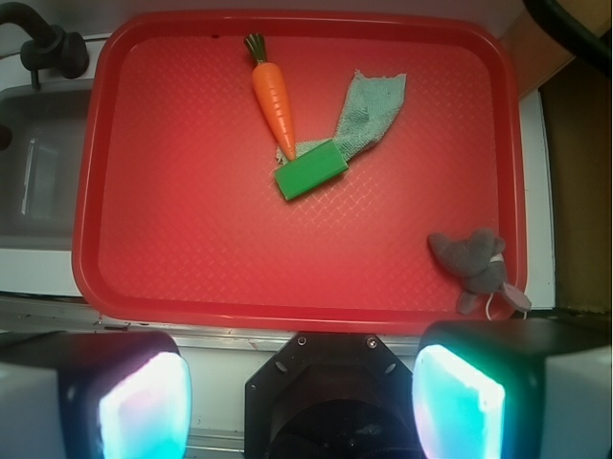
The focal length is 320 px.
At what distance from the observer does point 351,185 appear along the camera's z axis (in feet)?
0.97

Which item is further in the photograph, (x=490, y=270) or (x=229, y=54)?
(x=229, y=54)

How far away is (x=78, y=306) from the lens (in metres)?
0.29

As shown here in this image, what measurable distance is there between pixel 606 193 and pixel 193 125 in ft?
1.22

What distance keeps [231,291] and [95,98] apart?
0.23 metres

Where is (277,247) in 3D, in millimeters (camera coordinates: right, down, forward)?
(-13, 12, 293)

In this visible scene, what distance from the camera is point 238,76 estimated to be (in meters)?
0.31

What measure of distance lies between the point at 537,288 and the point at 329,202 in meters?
0.22

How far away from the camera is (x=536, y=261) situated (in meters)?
0.29

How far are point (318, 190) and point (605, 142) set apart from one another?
0.25 meters

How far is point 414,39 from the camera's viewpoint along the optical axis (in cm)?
30.7

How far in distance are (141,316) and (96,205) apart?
115mm

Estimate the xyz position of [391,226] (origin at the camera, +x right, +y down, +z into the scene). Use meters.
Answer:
(0.093, -0.007, 0.293)

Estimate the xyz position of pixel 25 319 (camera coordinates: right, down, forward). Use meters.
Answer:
(-0.267, 0.086, 0.294)

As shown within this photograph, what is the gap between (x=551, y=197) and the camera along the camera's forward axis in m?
0.30

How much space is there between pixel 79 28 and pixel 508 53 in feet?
1.50

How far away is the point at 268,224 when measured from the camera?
0.967ft

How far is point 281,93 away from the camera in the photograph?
0.28 m

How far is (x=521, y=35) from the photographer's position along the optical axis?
28.1cm
